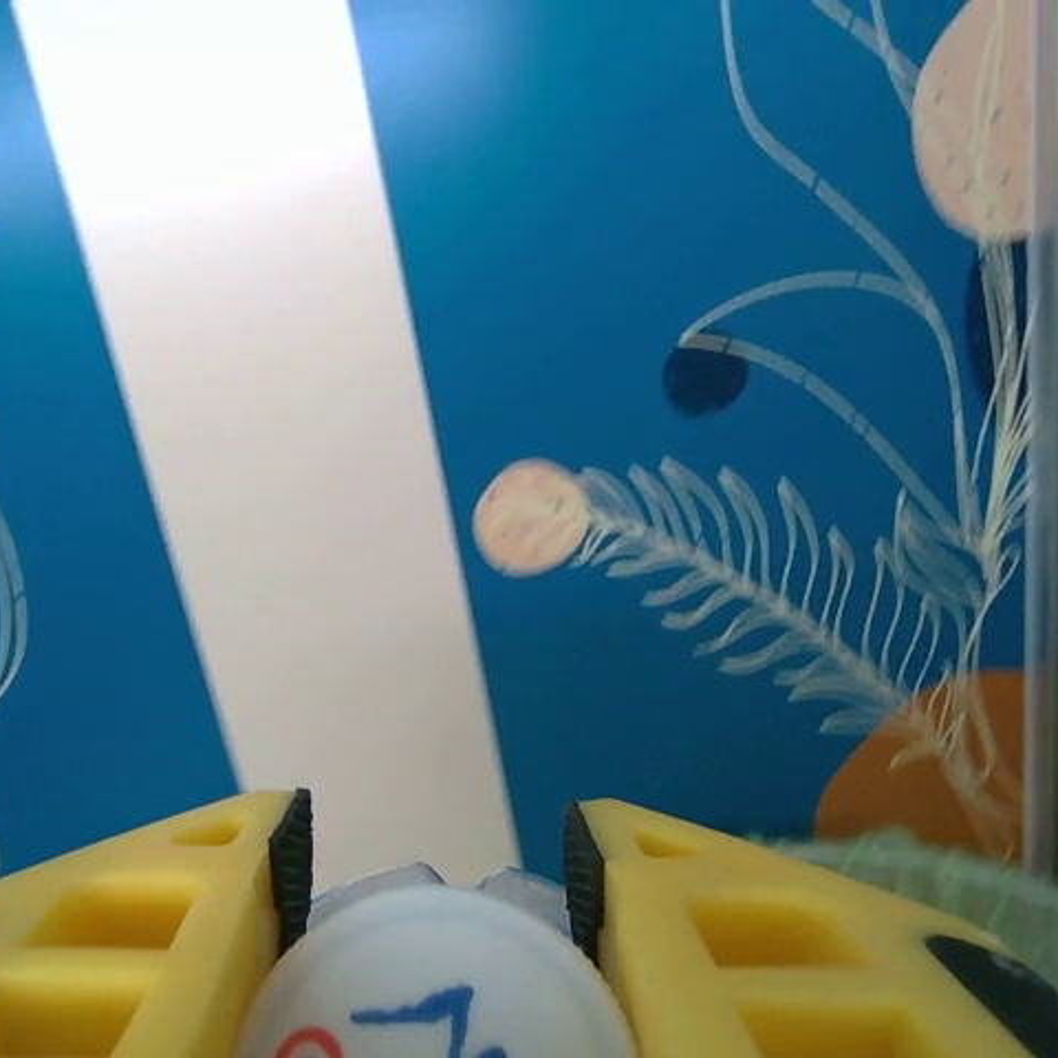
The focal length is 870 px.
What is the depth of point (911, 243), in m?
0.347
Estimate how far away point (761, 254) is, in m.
0.347
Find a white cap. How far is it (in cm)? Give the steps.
Pixel: (424, 970)
Edge pixels: (272, 972), (596, 972)
Apparent size = 596 - 272 = 324 px
True size ≈ 2.6 cm
Distance from the camera = focal length × true size / apparent size = 870 × 2.6 / 324 = 7.0 cm
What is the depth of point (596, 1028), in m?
0.064
